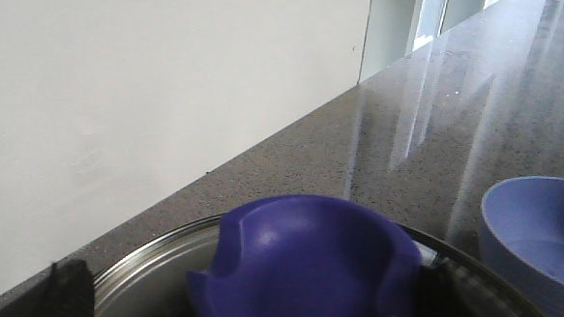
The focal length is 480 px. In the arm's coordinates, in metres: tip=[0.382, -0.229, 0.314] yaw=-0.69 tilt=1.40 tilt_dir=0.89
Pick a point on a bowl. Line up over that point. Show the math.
Bowl: pixel (305, 291)
Where the gripper would land: (253, 308)
Error right in the picture: about 0.013 m
Error up in the picture: about 0.007 m
Picture right, in the arm's axes = (cos(yaw), sin(yaw)) = (cos(-0.69), sin(-0.69)) = (0.771, -0.637)
Picture up, in the arm's axes = (-sin(yaw), cos(yaw)) = (0.637, 0.771)
Move = error right * picture right + error up * picture up = 0.013 * (0.771, -0.637) + 0.007 * (0.637, 0.771) = (0.014, -0.003) m
Target = tip + move = (0.382, -0.229) + (0.014, -0.003) = (0.396, -0.232) m
Length of the move = sqrt(0.014^2 + (-0.003)^2) = 0.014 m
Lined up before the move (within 0.02 m)? 0.014 < 0.02, so yes
